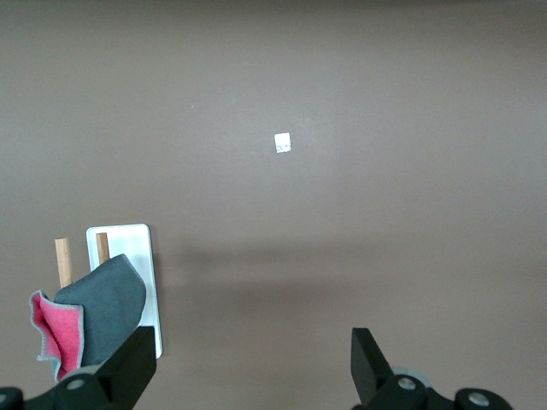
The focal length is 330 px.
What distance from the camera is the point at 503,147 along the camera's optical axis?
0.552 m

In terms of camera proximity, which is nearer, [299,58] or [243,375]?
[299,58]

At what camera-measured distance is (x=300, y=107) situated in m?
0.549

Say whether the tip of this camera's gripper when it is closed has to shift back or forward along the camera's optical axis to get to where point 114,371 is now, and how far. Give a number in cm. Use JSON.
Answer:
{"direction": "back", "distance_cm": 5.0}

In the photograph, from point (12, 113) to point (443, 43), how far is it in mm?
727

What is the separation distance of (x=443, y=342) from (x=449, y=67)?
47.3 cm

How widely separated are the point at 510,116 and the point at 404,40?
21.8 cm

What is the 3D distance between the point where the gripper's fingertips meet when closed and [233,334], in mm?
451

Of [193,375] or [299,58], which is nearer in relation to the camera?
[299,58]

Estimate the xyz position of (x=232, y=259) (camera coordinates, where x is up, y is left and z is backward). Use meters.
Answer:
(-0.087, 0.074, -0.570)

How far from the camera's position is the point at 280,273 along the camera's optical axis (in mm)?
572

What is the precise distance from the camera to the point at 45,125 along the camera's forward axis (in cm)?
55.4

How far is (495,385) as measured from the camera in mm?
585

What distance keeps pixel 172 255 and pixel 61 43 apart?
39.7cm

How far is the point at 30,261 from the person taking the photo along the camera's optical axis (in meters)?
0.573

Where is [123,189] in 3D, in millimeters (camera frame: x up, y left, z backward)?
(33, 260, -562)

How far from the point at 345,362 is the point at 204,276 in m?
0.292

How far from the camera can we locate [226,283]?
1.882ft

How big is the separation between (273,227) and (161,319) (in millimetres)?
255

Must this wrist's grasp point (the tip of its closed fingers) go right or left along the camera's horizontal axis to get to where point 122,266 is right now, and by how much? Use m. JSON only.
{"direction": "left", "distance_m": 0.210}

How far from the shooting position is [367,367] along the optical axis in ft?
0.399

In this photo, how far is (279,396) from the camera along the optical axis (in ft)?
1.933

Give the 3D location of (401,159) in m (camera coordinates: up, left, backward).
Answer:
(0.083, -0.210, -0.555)

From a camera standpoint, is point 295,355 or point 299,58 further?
point 295,355

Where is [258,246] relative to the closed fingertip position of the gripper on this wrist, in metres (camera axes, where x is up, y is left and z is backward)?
(-0.002, 0.020, -0.404)
